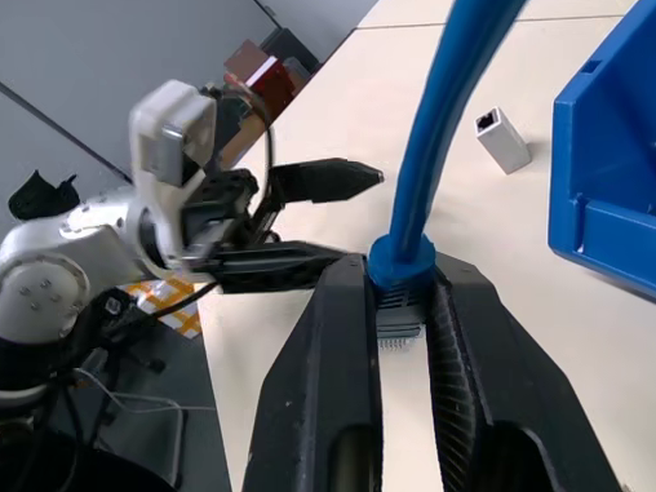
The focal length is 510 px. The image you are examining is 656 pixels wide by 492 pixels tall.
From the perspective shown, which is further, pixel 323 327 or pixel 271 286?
pixel 271 286

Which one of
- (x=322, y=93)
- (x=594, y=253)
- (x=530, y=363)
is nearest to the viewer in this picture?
(x=530, y=363)

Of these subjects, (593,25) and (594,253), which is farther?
(593,25)

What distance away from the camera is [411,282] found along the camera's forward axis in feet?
0.276

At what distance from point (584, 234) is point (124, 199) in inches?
9.49

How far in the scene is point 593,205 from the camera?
0.599ft

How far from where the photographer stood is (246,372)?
385mm

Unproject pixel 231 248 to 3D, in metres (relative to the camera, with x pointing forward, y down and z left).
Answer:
(0.275, 0.001, 0.051)

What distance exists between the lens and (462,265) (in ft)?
0.285

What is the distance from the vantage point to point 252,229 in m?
0.296

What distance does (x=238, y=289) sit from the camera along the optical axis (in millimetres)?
275

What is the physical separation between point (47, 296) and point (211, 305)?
0.202 metres

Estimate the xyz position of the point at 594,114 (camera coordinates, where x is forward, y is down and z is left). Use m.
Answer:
(0.187, -0.050, -0.101)

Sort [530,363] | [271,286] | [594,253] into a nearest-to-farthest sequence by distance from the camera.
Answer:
[530,363] → [594,253] → [271,286]

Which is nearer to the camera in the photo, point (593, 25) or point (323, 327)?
point (323, 327)

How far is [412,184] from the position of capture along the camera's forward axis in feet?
0.233

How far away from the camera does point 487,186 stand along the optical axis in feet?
1.064

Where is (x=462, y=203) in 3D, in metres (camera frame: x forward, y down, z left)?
(0.329, -0.028, -0.088)

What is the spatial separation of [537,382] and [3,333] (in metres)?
0.332

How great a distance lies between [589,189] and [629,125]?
0.104 ft

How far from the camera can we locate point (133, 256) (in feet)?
0.988

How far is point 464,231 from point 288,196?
0.377ft

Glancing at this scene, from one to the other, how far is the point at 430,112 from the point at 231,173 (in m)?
0.255
